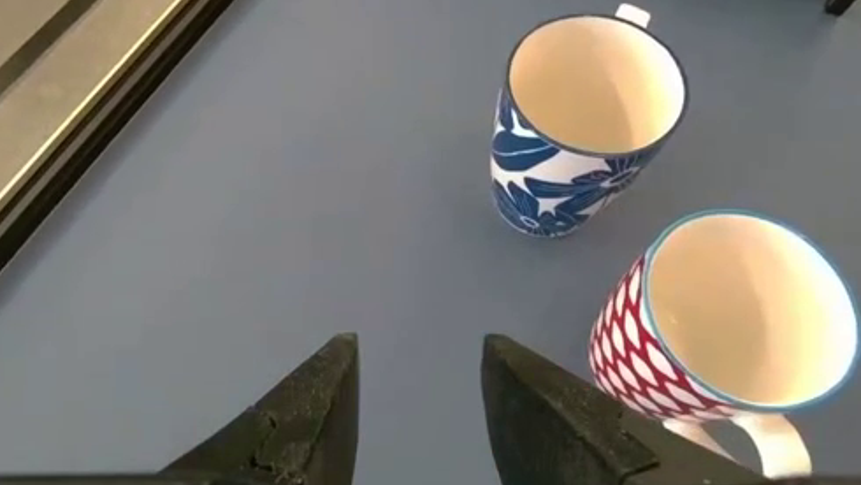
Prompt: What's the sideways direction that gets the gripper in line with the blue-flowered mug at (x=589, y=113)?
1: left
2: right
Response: 2: right

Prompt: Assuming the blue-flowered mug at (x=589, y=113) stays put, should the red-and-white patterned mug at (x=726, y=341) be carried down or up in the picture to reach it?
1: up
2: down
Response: 1: up

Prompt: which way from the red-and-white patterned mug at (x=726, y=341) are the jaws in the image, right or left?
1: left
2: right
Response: 1: left

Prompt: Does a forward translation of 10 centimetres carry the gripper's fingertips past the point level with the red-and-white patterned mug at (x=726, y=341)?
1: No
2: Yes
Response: 1: No

